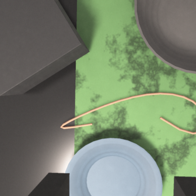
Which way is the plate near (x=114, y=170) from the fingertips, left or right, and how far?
I'd say 0.5 in to the left.
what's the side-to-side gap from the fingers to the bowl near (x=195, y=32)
That's 4.2 in to the right.
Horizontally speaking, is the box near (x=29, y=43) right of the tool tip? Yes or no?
no
